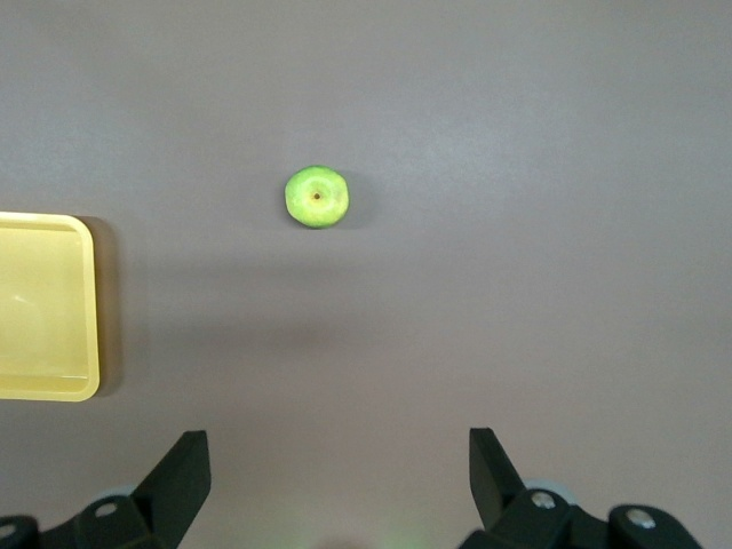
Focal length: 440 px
Q1. What's the camera's distance to the apple seen at (316, 193), in centimeters?
A1. approximately 54.2cm

Q2. Is the apple seen at (316, 193) more than 11cm wide, edge to edge? Answer yes or no.
A2. no

